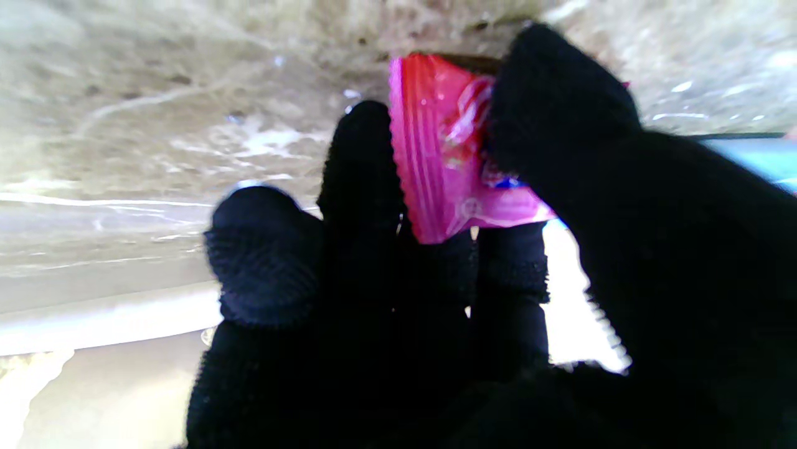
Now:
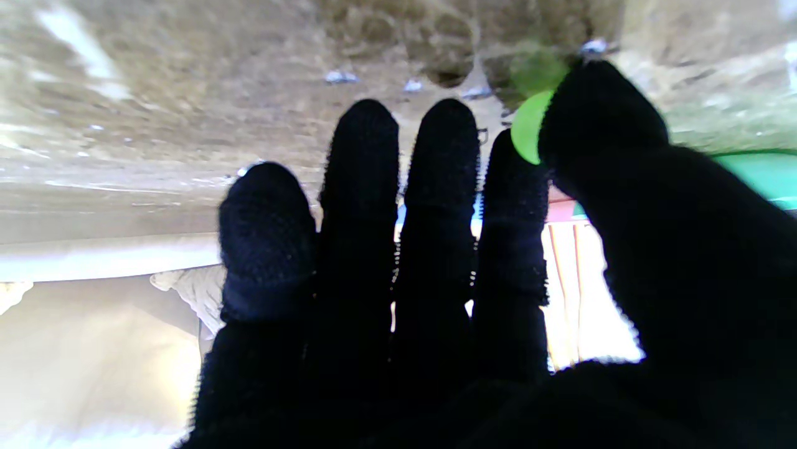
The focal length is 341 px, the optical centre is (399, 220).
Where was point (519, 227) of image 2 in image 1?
moved
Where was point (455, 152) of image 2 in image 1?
moved
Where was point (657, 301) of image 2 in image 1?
on the gripper
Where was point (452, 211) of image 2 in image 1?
moved
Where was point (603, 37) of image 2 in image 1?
moved
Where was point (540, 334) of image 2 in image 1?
on the gripper
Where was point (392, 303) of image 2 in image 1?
moved
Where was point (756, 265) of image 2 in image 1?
on the gripper
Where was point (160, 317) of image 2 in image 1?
hidden
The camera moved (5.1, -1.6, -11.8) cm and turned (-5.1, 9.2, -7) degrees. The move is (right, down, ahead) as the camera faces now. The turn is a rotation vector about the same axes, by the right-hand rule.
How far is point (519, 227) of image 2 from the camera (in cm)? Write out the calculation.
Match in image 1: it moved, so can't triangulate
Estimated depth ≈ 10.6 cm
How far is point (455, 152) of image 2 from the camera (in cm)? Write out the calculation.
Match in image 1: it moved, so can't triangulate
Estimated depth ≈ 9.2 cm
